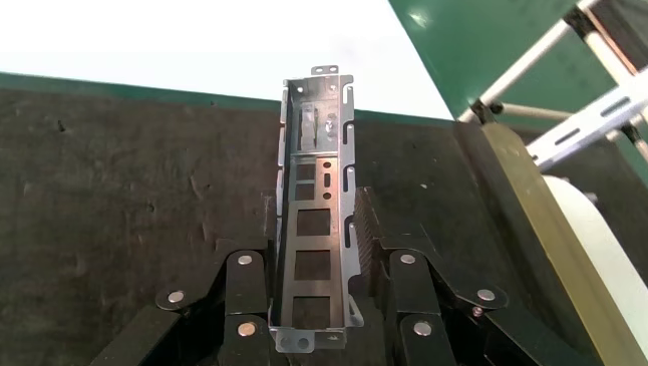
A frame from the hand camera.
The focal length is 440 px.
Prompt: Identify the one closer to the camera: the spot at pixel <211, 271> or the spot at pixel <253, 176>.
Response: the spot at pixel <211, 271>

Prompt: For this image, determine the depth of the spot at pixel <491, 324>. Measure in centimeters. No need to be exact.
Response: approx. 10 centimeters

Prompt: How far from the camera would you say the spot at pixel <401, 171> is in centimeters? No need to be exact.
Response: approx. 26 centimeters

Prompt: The spot at pixel <633, 255> is how far from the camera in centimeters? No need to be exact.
Response: approx. 113 centimeters

Prompt: What depth would a depth sensor at the camera report for the spot at pixel <496, 101> in centimeters? No need to be exact.
Response: approx. 107 centimeters

